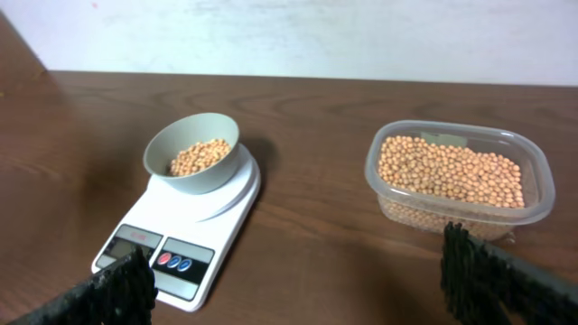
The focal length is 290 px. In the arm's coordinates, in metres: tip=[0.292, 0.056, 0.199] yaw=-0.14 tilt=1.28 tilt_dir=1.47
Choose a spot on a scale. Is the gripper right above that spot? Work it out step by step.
Scale: at (181, 225)
Going straight down, the gripper lands: below the image
Offset right in the image ≈ -0.150 m
Offset up in the image ≈ 0.165 m
Image right, in the arm's axes = (cos(yaw), sin(yaw)) = (cos(-0.14), sin(-0.14)) = (0.990, -0.140)
Image up, in the arm's axes = (-sin(yaw), cos(yaw)) = (0.140, 0.990)
Move = offset right × image right + offset up × image up = -0.150 × (0.990, -0.140) + 0.165 × (0.140, 0.990) = (-0.125, 0.184) m
New position = tip + move = (0.292, 0.056) + (-0.125, 0.184) = (0.167, 0.240) m
Distance to move = √((-0.125)² + 0.184²) = 0.222 m
Lined up (within 0.02 m)? 0.222 ≥ 0.02, so no
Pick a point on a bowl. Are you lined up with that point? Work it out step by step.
Bowl: at (205, 126)
Going straight down, the gripper lands: below the image
Offset right in the image ≈ -0.132 m
Offset up in the image ≈ 0.289 m
Image right, in the arm's axes = (cos(yaw), sin(yaw)) = (cos(-0.14), sin(-0.14)) = (0.990, -0.140)
Image up, in the arm's axes = (-sin(yaw), cos(yaw)) = (0.140, 0.990)
Move = offset right × image right + offset up × image up = -0.132 × (0.990, -0.140) + 0.289 × (0.140, 0.990) = (-0.090, 0.305) m
New position = tip + move = (0.292, 0.056) + (-0.090, 0.305) = (0.202, 0.361) m
Distance to move = √((-0.090)² + 0.305²) = 0.318 m
Lined up (within 0.02 m)? 0.318 ≥ 0.02, so no
